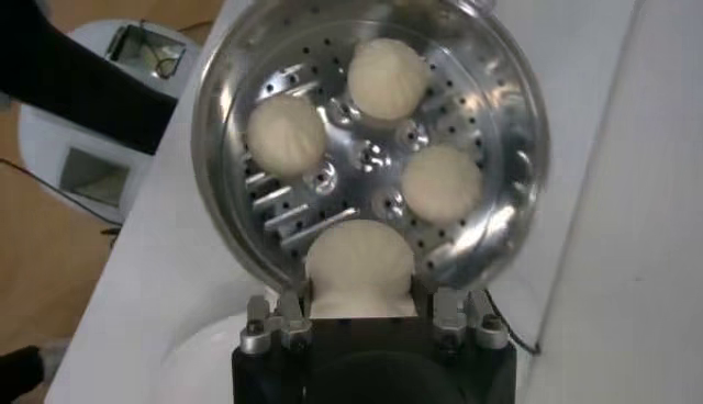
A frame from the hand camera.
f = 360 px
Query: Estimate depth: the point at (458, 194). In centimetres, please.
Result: about 32.2 centimeters
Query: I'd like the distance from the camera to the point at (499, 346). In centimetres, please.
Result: about 14.7 centimeters
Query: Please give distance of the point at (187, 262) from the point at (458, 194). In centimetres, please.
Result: about 36.7 centimeters
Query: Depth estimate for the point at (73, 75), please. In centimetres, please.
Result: about 76.0 centimeters
